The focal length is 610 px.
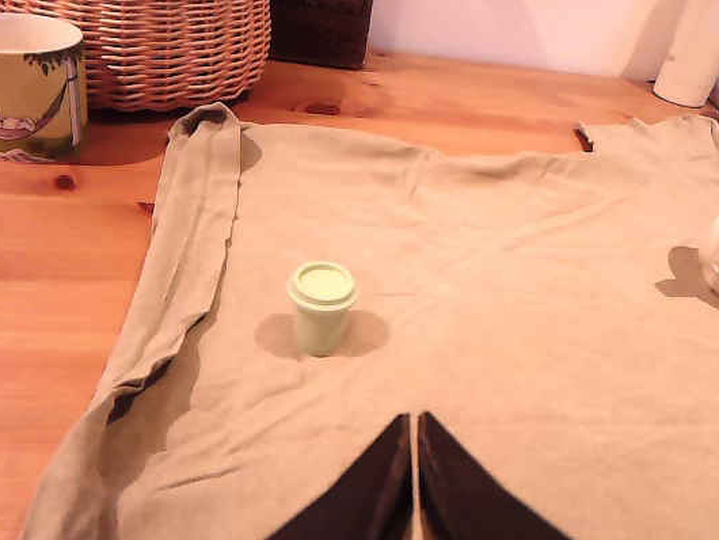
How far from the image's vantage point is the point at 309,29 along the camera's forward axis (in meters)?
0.680

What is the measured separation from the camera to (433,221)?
452mm

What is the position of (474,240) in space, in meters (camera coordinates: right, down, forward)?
(0.083, -0.021, 0.439)

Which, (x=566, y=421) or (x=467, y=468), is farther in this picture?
(x=566, y=421)

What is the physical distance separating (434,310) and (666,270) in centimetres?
19.6

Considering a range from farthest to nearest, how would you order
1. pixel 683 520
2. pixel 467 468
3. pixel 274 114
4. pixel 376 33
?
1. pixel 376 33
2. pixel 274 114
3. pixel 683 520
4. pixel 467 468

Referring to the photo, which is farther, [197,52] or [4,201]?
[197,52]

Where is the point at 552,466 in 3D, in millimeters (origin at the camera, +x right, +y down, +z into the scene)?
(91, 92, 281)

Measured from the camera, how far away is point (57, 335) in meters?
0.317

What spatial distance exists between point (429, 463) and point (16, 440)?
0.229 meters

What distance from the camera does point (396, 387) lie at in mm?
308

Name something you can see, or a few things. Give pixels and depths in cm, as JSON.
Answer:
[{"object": "wrinkled tan cloth", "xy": [520, 373], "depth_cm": 32.9}, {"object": "yellowish mug", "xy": [19, 82], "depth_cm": 40.7}, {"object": "wooden table", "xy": [33, 292], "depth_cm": 34.0}, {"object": "basket", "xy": [141, 35], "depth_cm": 47.5}, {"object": "desk", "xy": [33, 414], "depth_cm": 27.6}]

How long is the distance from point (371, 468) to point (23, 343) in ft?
0.877

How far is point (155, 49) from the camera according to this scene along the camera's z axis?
1.592ft

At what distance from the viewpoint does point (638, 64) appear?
0.840m

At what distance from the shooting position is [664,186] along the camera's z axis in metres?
0.557

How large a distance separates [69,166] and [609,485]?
405 millimetres

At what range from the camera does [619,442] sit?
0.979 feet
